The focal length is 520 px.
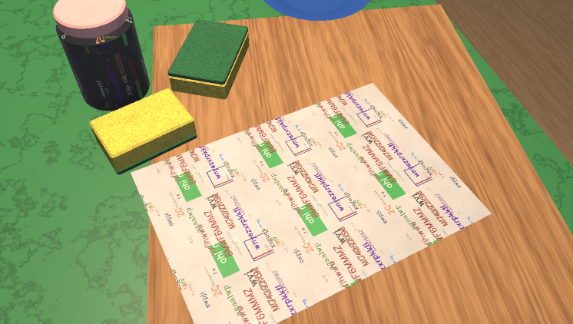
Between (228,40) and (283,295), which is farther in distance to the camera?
(228,40)

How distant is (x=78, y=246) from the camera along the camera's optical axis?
1.579 feet

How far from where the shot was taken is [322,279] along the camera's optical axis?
1.518 feet

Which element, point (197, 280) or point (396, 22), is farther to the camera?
point (396, 22)

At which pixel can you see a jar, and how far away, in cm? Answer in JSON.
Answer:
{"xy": [101, 47], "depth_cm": 51.5}

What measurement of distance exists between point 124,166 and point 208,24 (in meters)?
0.220

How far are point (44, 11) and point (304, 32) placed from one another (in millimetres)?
354

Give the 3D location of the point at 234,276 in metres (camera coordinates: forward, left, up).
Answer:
(0.463, 0.046, -0.102)

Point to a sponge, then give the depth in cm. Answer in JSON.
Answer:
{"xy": [144, 130], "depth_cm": 53.1}

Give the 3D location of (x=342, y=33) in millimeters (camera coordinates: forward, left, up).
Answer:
(682, -73, 170)

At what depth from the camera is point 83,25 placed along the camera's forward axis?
0.498 metres

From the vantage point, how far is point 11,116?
1.912 ft

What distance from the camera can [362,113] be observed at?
0.591m

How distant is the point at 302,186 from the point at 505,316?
217 millimetres

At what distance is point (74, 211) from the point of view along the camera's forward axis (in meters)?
0.505

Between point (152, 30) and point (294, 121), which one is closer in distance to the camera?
point (294, 121)

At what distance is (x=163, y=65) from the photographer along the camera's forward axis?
63.8cm

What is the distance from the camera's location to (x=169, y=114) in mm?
546

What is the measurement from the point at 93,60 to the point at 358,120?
0.287 metres
